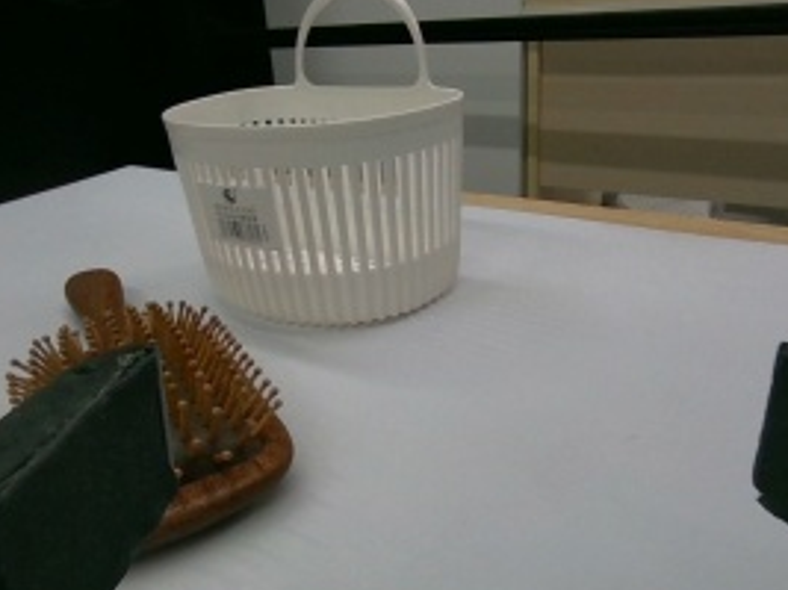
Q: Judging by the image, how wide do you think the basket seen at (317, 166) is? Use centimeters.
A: 14 cm
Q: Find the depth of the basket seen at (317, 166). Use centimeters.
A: 28 cm
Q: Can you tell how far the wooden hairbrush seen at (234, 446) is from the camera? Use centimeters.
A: 21 cm
